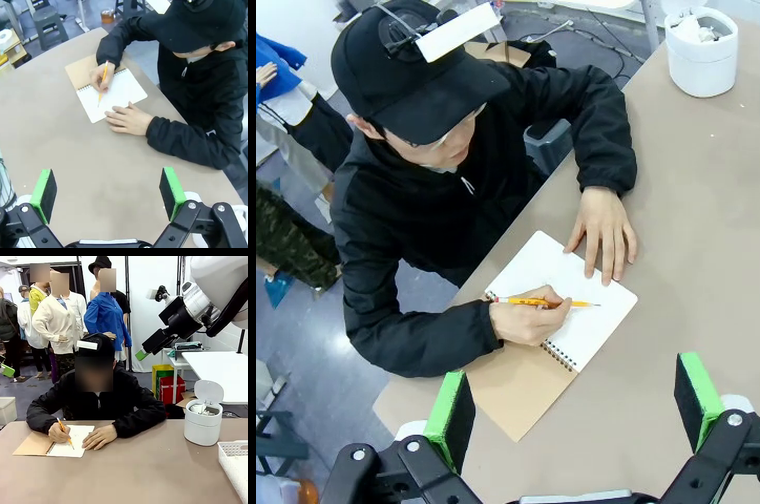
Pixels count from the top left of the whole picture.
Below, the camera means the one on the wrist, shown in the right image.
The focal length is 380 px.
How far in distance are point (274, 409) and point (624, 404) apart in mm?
2183

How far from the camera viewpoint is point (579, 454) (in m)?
0.469

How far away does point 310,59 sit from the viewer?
2.721 meters

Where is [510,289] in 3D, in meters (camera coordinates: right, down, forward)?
(0.004, 0.060, 0.615)

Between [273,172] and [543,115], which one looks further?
[273,172]

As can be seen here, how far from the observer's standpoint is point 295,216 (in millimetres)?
1787

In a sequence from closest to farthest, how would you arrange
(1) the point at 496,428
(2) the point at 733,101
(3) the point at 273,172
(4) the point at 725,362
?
(4) the point at 725,362
(1) the point at 496,428
(2) the point at 733,101
(3) the point at 273,172

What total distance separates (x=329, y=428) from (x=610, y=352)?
5.638 feet

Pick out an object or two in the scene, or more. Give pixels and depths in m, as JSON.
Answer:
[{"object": "bin", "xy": [700, 33], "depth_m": 0.566}]

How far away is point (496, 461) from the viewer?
1.660 feet

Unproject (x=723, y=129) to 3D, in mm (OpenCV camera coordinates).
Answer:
(389, -226, 589)

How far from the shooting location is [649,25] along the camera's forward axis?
1.155 meters

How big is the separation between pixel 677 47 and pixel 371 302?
69.6cm

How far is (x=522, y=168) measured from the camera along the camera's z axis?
734 mm

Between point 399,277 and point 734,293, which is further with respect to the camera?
point 399,277

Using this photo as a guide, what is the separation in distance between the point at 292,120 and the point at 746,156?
1.661 meters

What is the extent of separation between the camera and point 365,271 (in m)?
0.600

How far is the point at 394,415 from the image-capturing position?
59.9 cm
